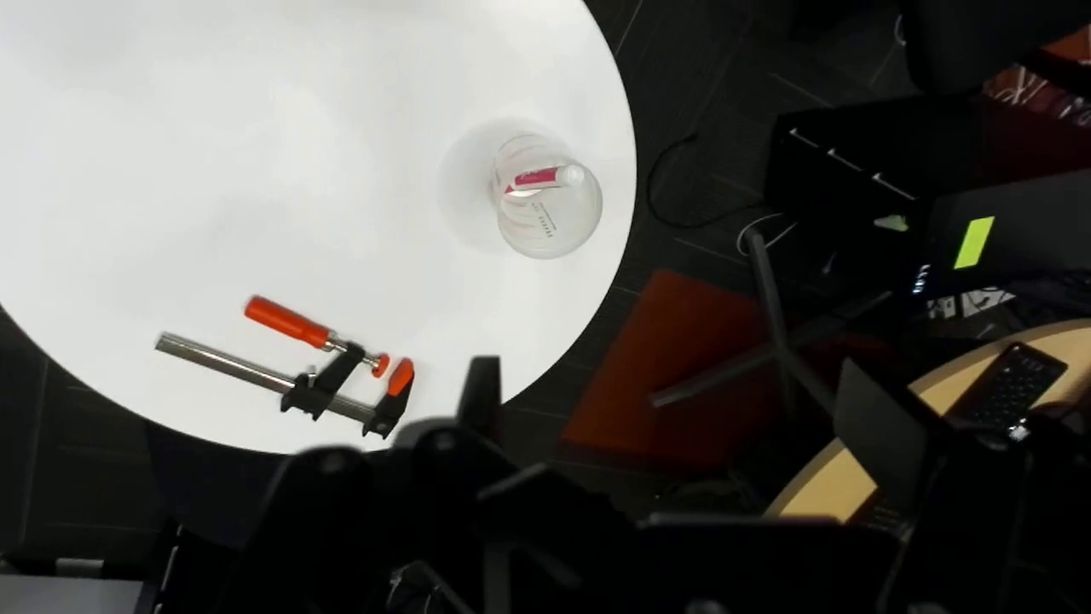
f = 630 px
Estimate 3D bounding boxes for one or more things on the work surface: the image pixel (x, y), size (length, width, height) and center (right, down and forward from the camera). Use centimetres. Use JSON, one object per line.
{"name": "clear plastic cup", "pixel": [547, 204], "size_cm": [9.0, 7.7, 10.9], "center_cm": [-0.6, -10.4, 57.7]}

